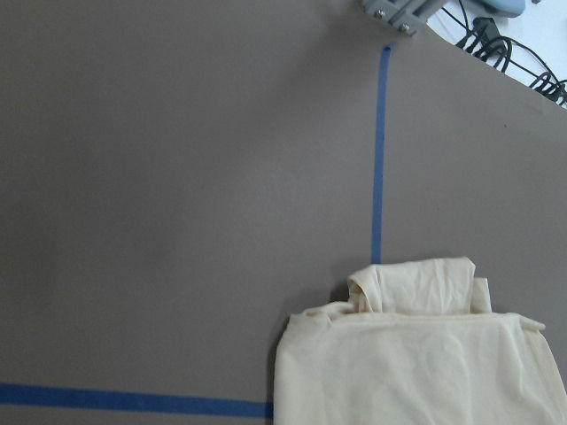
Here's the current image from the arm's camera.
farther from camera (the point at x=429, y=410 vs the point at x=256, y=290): The point at x=429, y=410.
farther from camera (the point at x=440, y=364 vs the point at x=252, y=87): The point at x=440, y=364.
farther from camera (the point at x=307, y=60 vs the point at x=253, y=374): The point at x=307, y=60.
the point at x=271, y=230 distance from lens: 11.3 inches.
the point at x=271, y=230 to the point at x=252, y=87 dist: 4.1 inches.
